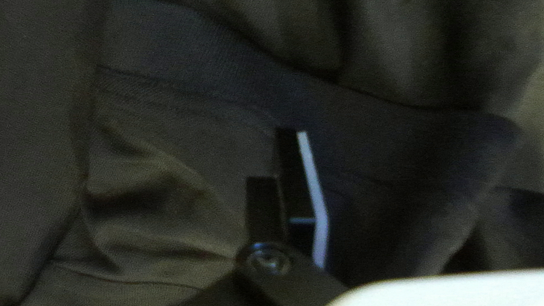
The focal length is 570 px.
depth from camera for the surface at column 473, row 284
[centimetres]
7.9 centimeters
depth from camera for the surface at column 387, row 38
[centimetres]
18.9 centimeters
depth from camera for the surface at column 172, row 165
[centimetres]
20.0 centimeters
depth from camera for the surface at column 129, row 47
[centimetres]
19.4 centimeters
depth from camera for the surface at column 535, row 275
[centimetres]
8.1 centimeters
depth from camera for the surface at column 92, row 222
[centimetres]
21.2 centimeters
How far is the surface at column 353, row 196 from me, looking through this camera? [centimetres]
19.5 centimeters
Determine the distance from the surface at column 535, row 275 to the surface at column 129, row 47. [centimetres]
15.1 centimeters
